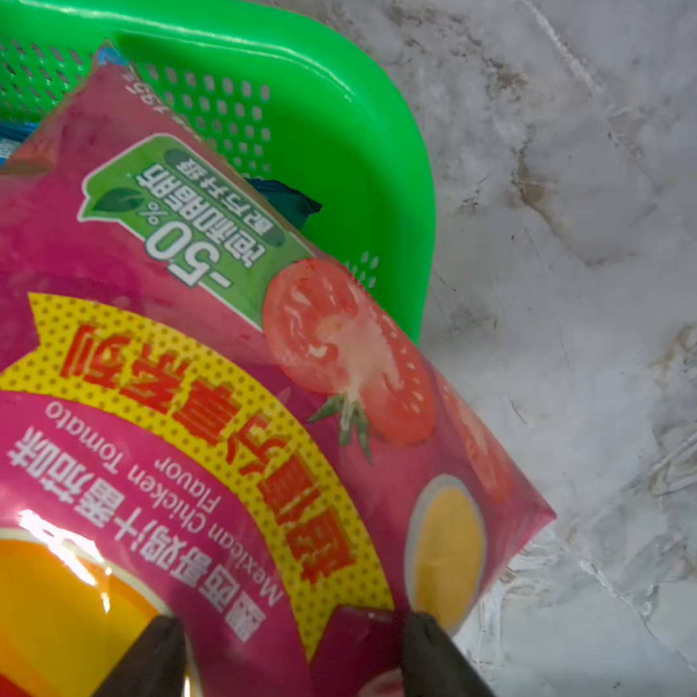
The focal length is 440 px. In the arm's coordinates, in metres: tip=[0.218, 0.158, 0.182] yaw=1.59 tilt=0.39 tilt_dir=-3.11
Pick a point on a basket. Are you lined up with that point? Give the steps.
Basket: at (284, 95)
Going straight down, the gripper lands at: (297, 636)
Error right in the picture ≈ -0.006 m
Error up in the picture ≈ 0.149 m
Picture right, in the arm's axes = (cos(yaw), sin(yaw)) = (cos(1.59), sin(1.59)) = (-0.019, 1.000)
Picture up, in the arm's axes = (-sin(yaw), cos(yaw)) = (-1.000, -0.019)
Move = error right · picture right + error up · picture up = -0.006 · (-0.019, 1.000) + 0.149 · (-1.000, -0.019) = (-0.149, -0.009) m
New position = tip + move = (0.218, 0.158) + (-0.149, -0.009) = (0.069, 0.149) m
Distance to move = √((-0.149)² + (-0.009)²) = 0.149 m
Lined up (within 0.02 m)? 0.149 ≥ 0.02, so no
